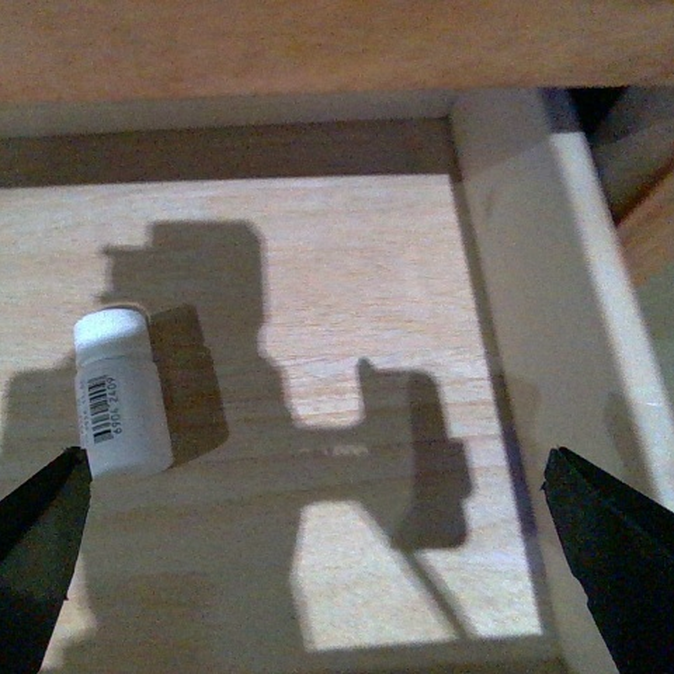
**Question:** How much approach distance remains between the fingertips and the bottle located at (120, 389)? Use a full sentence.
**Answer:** Moving straight along its axis, the tool tip reaches the level of the bottle located at (120, 389) after 8.0 centimeters.

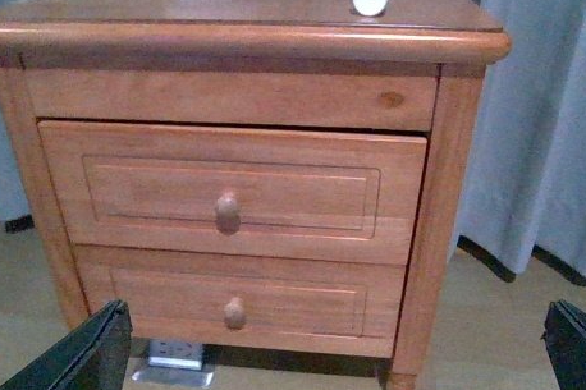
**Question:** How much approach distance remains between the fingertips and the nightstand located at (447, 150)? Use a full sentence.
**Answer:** Moving straight along its axis, the tool tip reaches the level of the nightstand located at (447, 150) after 35.5 centimeters.

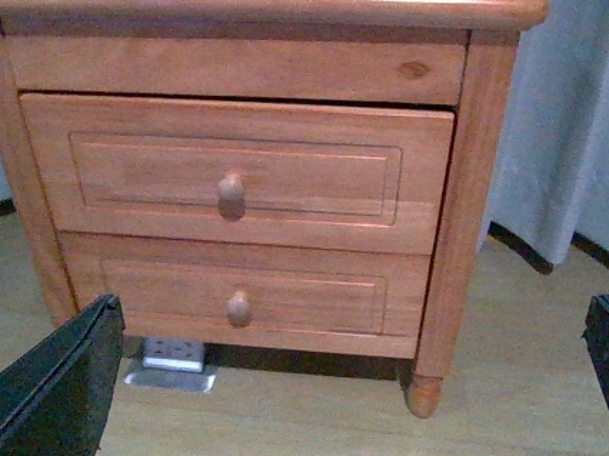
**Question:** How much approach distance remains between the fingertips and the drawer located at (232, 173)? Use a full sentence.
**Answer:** Moving straight along its axis, the tool tip reaches the level of the drawer located at (232, 173) after 37.1 centimeters.

